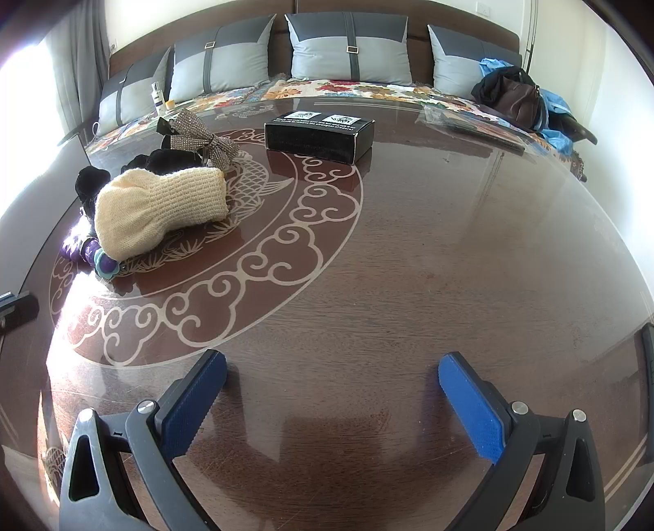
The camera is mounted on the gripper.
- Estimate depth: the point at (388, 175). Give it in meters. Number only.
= 0.209
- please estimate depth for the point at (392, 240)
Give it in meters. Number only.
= 0.161
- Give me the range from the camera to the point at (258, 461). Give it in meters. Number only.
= 0.085
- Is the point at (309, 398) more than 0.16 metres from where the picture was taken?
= no
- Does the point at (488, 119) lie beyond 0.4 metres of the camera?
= yes
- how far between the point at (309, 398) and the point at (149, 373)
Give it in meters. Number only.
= 0.090
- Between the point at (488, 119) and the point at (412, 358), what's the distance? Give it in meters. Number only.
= 0.981
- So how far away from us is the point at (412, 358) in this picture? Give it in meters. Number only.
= 0.115
